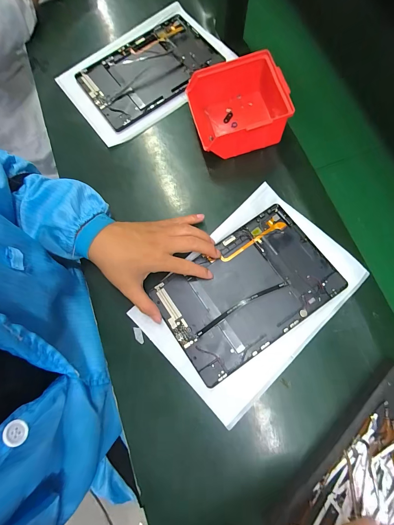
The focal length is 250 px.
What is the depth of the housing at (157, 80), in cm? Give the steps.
Opposite edges: (95, 105), (202, 37)
Actual span ≈ 22.6 cm
Span in the image = √((202 − 95)² + (105 − 37)²) = 127 px
Distance from the camera = focal length × actual span ÷ span in the image = 250 × 22.6 ÷ 127 = 44.5 cm
